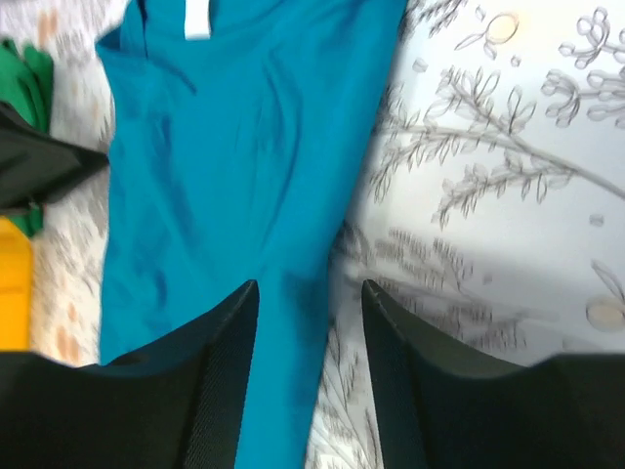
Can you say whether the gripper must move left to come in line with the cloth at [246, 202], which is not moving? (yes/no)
yes

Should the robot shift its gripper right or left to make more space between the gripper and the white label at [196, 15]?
right

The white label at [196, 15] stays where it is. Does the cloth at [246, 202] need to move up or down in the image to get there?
up

